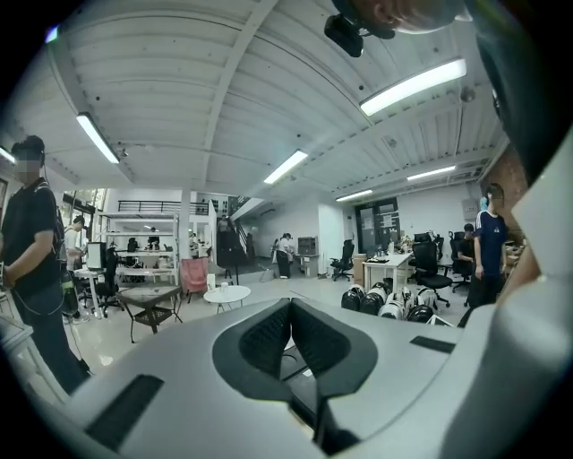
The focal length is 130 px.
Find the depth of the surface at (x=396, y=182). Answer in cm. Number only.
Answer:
349.2
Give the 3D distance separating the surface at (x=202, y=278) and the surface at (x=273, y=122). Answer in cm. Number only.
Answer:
336.3
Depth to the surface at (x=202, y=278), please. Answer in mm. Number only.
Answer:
2720
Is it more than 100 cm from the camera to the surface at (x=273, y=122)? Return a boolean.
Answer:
true
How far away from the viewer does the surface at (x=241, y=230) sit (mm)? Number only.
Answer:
6463
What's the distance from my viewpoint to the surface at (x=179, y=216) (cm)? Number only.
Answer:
282.9
